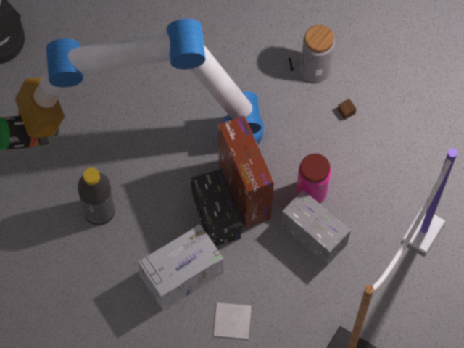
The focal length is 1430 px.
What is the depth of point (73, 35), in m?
3.04
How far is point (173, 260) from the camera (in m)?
2.75
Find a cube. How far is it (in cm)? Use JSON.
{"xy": [346, 109], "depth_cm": 294.4}
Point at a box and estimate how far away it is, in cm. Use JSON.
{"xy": [216, 207], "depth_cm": 280.5}
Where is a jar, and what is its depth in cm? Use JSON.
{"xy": [317, 54], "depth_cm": 287.7}
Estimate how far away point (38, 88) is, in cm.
270.0
